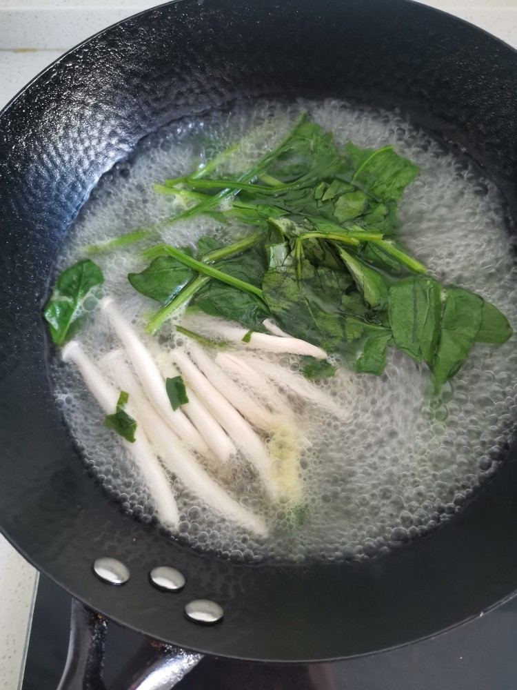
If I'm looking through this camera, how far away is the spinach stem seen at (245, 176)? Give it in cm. It's about 40.1 centimetres away.
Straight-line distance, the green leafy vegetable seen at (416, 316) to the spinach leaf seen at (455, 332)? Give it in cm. 2.2 centimetres or so.
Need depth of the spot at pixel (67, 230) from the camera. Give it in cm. 39.9 centimetres, roughly.
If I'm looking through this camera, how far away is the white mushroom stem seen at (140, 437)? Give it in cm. Close to 35.9 centimetres.
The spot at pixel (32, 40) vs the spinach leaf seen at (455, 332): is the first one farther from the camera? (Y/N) Y.
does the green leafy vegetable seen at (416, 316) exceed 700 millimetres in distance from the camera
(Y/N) N.
